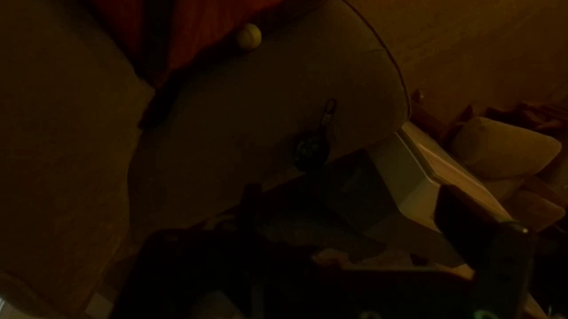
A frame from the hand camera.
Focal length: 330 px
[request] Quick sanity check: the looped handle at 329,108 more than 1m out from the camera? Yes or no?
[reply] no
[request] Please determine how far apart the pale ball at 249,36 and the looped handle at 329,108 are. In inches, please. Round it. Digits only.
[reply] 10
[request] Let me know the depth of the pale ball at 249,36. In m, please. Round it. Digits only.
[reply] 0.76
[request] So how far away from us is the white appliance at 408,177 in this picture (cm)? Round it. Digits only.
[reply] 80
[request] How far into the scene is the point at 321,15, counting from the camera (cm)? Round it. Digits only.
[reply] 80
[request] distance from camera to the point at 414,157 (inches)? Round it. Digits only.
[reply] 32
